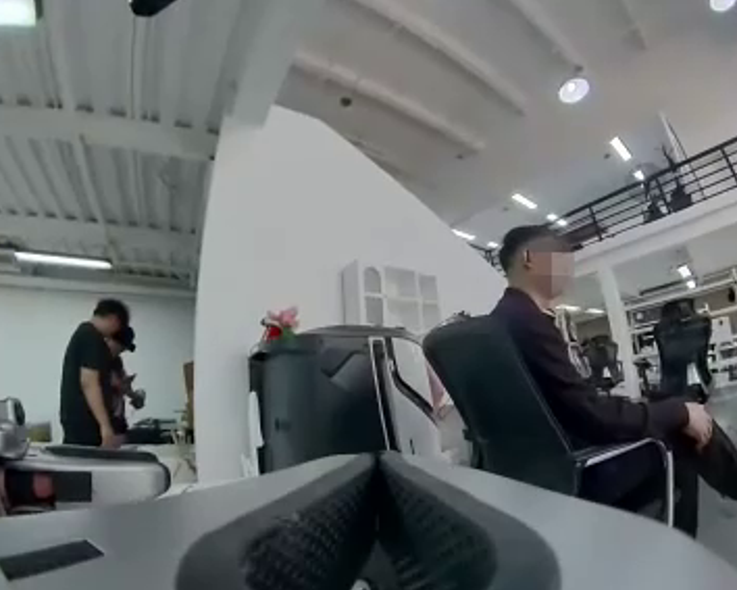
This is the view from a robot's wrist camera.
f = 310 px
Given 56 feet, is the surface at [438, 188] nearer the camera than that? Reply YES or NO.
YES
Which one is more distant from the lens: the surface at [375, 234] or the surface at [294, 297]?
Looks like the surface at [375, 234].
distance from camera to the surface at [509, 44]? Round it.
Roughly 15 feet.
What's the camera's distance to the surface at [488, 61]? Round it.
17 feet, roughly.
Could you estimate how far the surface at [227, 342] is from the camera? Round it.
That's 5 feet.
Can you tell how far the surface at [196, 451] is from the camera? Round it.
Looks like 4 feet.
Let me check the distance from the surface at [438, 188] to the surface at [509, 44]. Round it.
About 12 feet apart.
